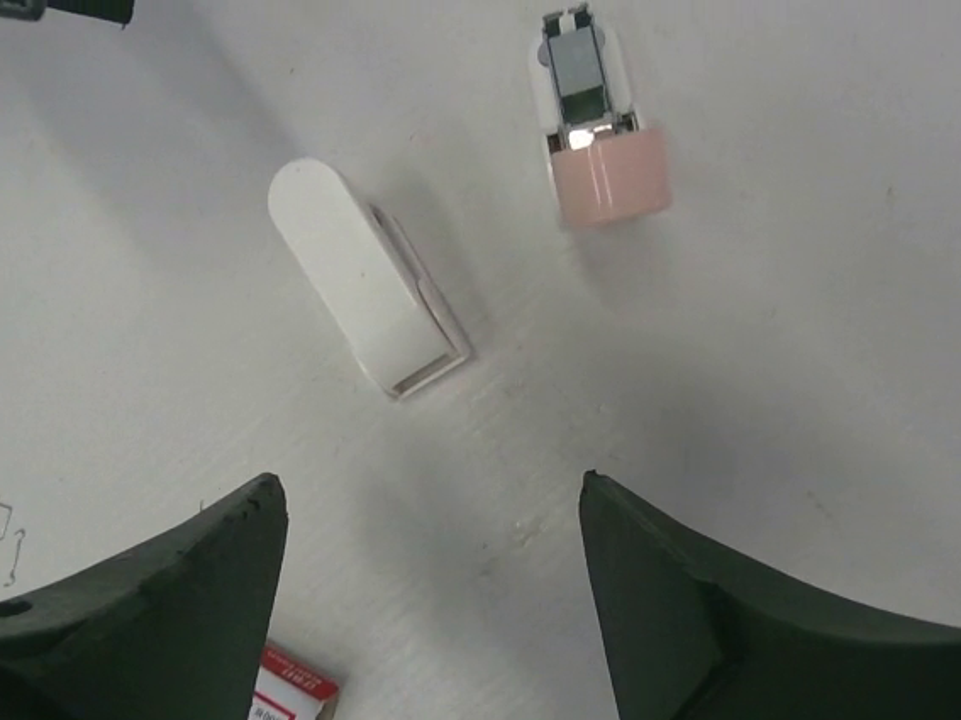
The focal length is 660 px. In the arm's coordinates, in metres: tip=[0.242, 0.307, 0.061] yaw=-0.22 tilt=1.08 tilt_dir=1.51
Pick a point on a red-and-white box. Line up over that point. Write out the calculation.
Red-and-white box: pixel (295, 698)
Spot straight below the gripper: (478, 497)
Offset right in the image ≈ -0.049 m
Offset up in the image ≈ -0.056 m
Image right, in the arm's axes = (cos(yaw), sin(yaw)) = (cos(-0.22), sin(-0.22)) = (0.976, -0.218)
Image up, in the arm's axes = (-sin(yaw), cos(yaw)) = (0.218, 0.976)
Move = offset right × image right + offset up × image up = -0.049 × (0.976, -0.218) + (-0.056) × (0.218, 0.976) = (-0.060, -0.044) m
Target = tip + move = (0.242, 0.307) + (-0.060, -0.044) = (0.182, 0.263) m
Length of the move = √((-0.060)² + (-0.044)²) = 0.074 m
Lined up already (within 0.02 m)? 0.074 ≥ 0.02, so no
